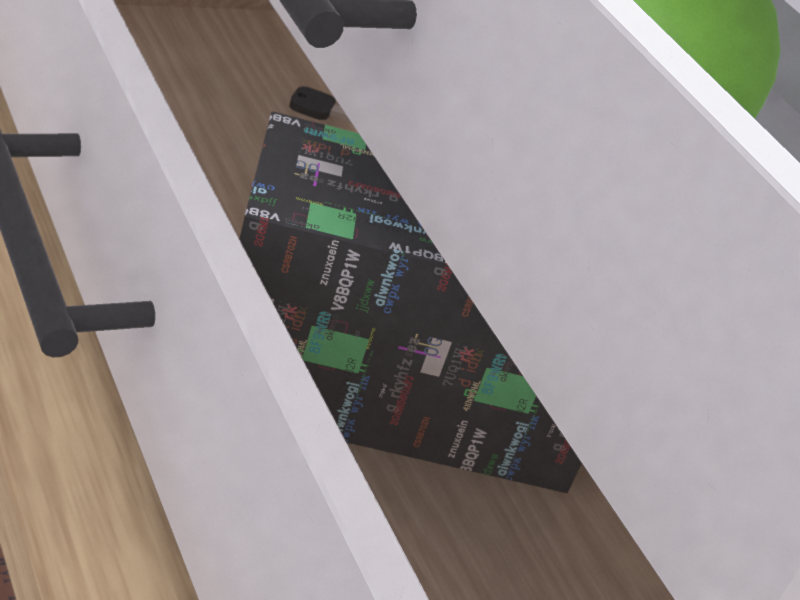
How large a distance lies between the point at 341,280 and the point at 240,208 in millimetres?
141

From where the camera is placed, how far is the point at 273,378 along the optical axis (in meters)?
0.341

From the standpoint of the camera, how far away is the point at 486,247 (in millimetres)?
357

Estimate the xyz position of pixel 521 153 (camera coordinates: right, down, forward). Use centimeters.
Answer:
(3.0, -3.6, 34.0)

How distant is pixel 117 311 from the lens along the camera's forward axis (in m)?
0.410

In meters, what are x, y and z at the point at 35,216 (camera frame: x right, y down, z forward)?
(-0.140, -0.032, 0.534)

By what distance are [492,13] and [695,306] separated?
0.102 metres

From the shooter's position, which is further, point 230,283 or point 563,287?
point 230,283

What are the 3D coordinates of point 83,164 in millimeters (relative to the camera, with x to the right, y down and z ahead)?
(-108, -46, 474)

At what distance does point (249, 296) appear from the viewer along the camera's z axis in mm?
364

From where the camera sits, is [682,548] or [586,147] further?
[586,147]

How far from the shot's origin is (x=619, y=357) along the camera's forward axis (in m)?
0.310

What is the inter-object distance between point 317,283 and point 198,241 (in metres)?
0.054

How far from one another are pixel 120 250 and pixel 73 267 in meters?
0.058

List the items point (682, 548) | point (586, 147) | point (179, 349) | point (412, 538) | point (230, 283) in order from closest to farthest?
point (682, 548)
point (586, 147)
point (230, 283)
point (179, 349)
point (412, 538)

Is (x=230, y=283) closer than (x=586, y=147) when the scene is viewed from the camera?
No

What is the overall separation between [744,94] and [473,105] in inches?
3.73

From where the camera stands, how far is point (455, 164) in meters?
0.368

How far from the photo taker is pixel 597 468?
0.320 metres

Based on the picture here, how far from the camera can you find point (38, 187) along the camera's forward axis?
0.549 meters

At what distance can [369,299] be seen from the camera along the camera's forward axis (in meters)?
0.425

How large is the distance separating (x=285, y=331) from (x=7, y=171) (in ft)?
0.462

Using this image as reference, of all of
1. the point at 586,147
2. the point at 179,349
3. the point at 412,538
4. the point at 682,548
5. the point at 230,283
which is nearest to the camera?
the point at 682,548
